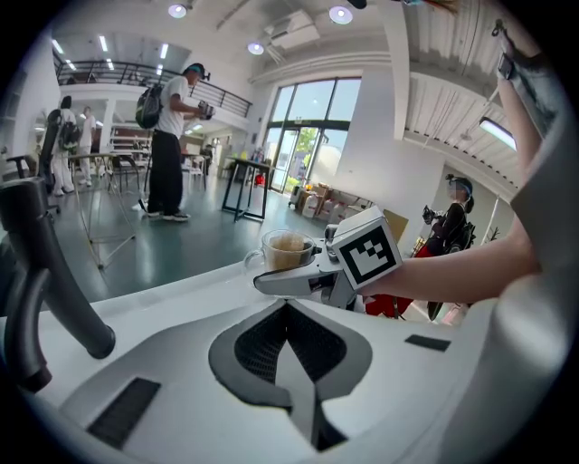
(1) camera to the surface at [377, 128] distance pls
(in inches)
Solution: 97.4 in.
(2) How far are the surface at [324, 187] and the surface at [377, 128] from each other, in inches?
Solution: 79.4 in.
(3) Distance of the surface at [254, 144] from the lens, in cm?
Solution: 492.2 cm.
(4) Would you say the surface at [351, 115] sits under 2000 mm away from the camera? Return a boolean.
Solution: False
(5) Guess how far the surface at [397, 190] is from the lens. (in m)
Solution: 2.535 m.
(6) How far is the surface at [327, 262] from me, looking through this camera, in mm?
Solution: 170 mm.
